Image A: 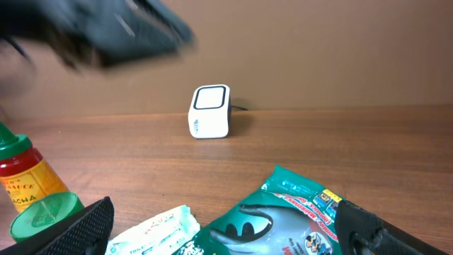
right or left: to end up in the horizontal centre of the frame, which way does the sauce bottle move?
right
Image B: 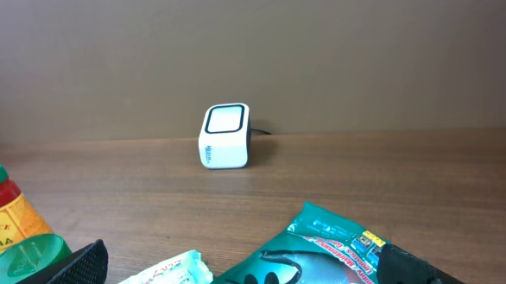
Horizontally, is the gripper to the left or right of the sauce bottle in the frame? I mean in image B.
right
